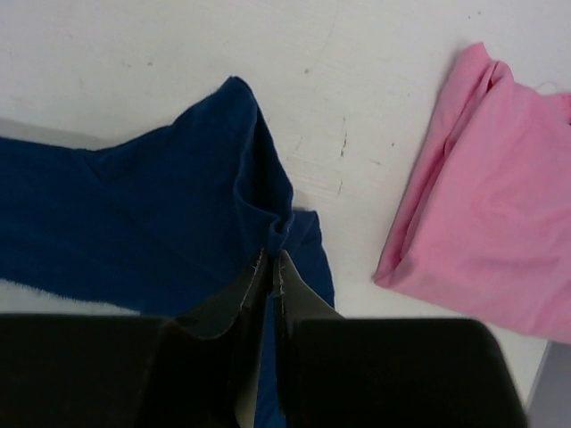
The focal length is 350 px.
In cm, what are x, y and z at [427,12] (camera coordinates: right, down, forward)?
(12.2, -17.7, 29.7)

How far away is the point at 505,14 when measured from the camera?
30.8cm

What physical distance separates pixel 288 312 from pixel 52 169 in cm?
26.4

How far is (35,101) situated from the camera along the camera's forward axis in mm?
258

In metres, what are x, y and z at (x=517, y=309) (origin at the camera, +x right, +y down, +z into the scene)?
(0.209, 0.082, 0.312)

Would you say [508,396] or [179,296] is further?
[179,296]

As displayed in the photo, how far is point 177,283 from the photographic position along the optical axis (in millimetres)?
292

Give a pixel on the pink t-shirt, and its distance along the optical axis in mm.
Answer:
[500, 205], 303 mm

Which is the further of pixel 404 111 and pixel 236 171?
pixel 404 111

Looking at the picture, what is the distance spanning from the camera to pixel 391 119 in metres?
0.30

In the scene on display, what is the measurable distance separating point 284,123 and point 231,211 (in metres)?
0.09

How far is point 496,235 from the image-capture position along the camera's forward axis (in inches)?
11.93

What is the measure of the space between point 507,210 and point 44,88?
15.28 inches

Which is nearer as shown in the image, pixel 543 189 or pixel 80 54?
pixel 80 54

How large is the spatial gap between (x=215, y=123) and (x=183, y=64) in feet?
0.17

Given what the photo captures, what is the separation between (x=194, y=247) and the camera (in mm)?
285

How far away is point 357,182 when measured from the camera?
1.009ft

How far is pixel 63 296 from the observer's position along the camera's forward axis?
11.00 inches
